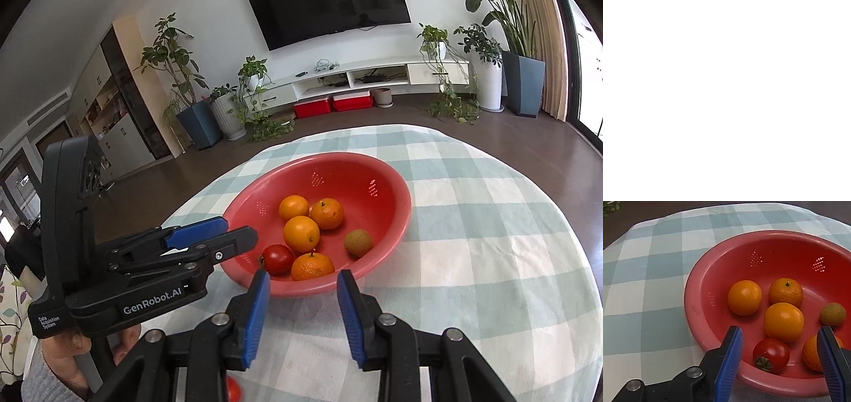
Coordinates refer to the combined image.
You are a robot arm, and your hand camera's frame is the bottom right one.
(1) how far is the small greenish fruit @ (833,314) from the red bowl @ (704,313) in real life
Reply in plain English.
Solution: Approximately 0.128 m.
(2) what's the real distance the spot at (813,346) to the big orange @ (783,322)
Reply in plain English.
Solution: Estimated: 0.035 m.
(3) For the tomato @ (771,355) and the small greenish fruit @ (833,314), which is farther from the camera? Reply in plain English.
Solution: My answer is the small greenish fruit.
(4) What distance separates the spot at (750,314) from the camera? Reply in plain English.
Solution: About 0.212 m.
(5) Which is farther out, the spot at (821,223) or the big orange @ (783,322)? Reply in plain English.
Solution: The spot at (821,223) is more distant.
